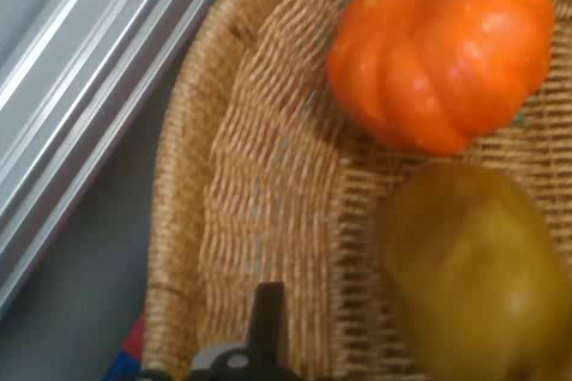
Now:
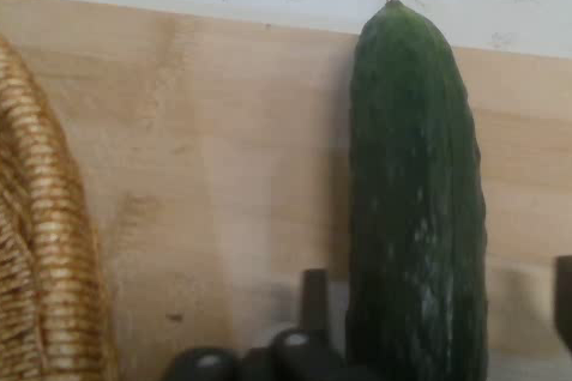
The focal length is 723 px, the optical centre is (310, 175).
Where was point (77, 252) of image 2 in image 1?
out of view
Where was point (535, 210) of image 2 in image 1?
out of view
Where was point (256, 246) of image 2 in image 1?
out of view
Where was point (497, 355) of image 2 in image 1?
out of view
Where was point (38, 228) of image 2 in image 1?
out of view
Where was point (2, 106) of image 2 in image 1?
out of view
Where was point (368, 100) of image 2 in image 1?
out of view
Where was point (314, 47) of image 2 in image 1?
out of view
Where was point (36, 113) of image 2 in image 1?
out of view
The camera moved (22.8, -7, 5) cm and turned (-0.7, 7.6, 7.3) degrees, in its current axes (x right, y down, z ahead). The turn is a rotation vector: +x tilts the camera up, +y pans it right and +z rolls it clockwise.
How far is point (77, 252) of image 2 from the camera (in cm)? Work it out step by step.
Match in image 1: out of view, so can't triangulate
Depth by eye ~ 17.0 cm
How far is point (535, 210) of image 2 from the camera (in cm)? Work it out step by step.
Match in image 1: out of view, so can't triangulate
Depth by eye ~ 23.3 cm
